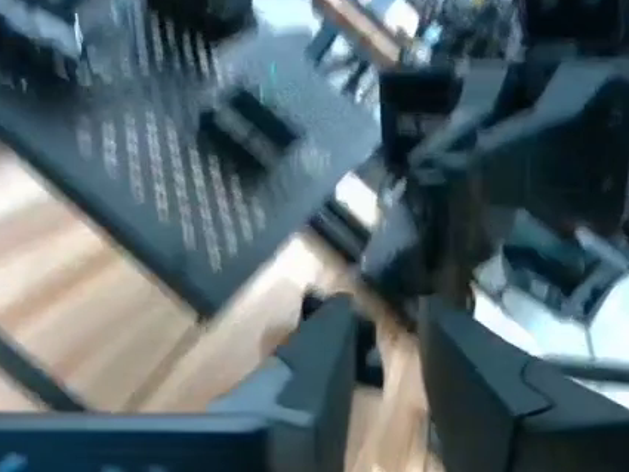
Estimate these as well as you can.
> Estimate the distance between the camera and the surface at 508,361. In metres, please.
0.070 m
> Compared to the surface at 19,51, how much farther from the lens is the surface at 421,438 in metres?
0.216 m
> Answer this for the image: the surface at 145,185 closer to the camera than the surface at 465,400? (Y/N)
N
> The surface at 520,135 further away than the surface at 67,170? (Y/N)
N
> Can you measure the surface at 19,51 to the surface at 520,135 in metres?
0.224 m
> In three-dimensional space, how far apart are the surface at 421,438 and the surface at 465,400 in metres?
0.416 m
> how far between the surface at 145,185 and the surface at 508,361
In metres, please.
0.193 m
